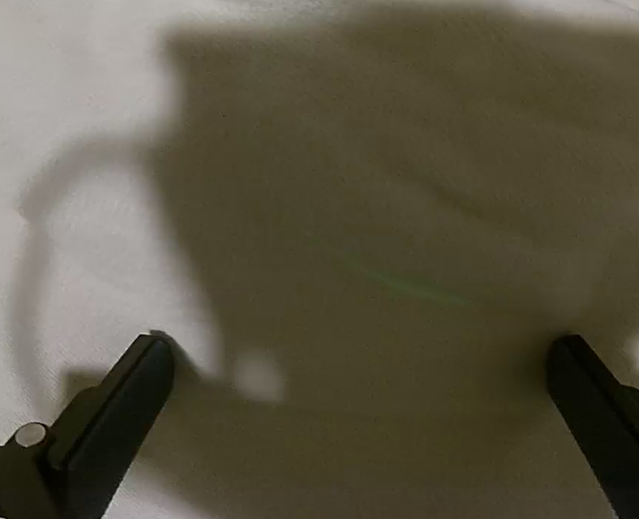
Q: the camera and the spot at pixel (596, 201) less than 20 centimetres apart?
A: yes
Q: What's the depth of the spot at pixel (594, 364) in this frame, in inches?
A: 3.2
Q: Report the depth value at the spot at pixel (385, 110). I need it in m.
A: 0.087
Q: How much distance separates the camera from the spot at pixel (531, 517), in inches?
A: 3.8
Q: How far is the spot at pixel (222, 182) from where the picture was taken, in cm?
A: 9.5
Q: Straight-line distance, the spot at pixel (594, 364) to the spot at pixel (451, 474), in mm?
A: 42
